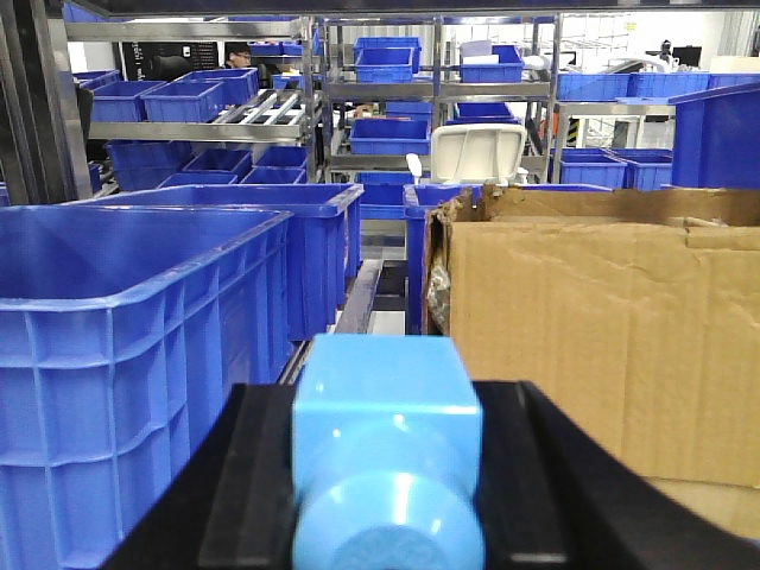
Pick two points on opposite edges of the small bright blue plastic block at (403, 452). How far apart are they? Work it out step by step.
Physical size ≈ 2.9 cm
Edges: (292, 452), (479, 452)
Size in the image = 479 − 292 = 187 px
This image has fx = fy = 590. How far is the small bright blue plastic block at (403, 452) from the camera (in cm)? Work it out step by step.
Depth = focal length × physical size / size in the image = 590 × 2.9 / 187 = 9.1 cm
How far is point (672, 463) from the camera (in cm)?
35.6
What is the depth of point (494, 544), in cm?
7.8
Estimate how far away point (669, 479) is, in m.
0.36
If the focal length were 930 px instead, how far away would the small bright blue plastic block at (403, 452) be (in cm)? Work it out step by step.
Depth = focal length × physical size / size in the image = 930 × 2.9 / 187 = 14.4 cm
